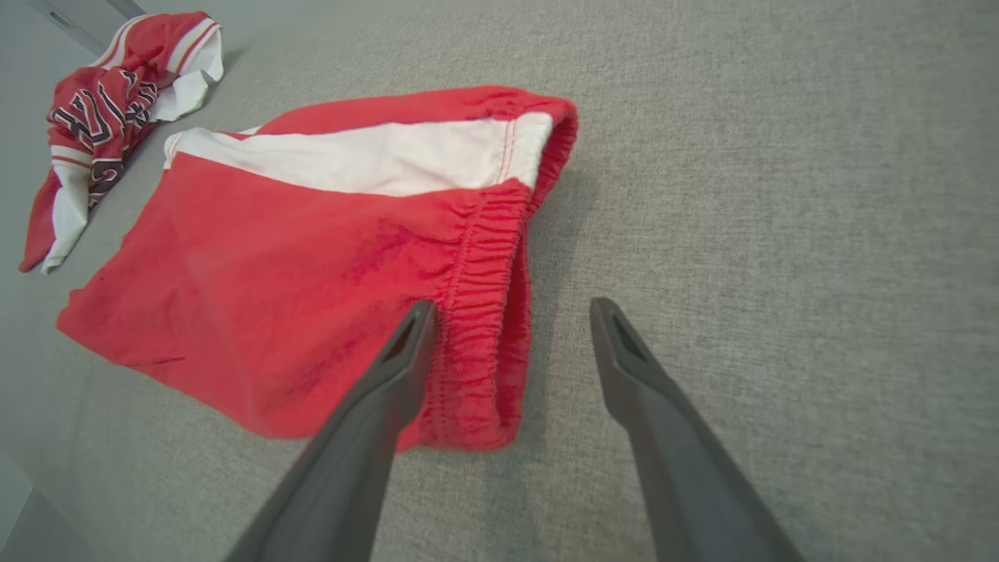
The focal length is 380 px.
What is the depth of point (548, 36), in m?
0.197
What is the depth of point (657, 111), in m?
0.150
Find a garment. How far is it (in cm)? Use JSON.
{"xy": [312, 266], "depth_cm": 14.7}
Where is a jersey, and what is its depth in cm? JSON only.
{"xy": [102, 102], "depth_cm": 32.8}
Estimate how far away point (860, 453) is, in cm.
9.1
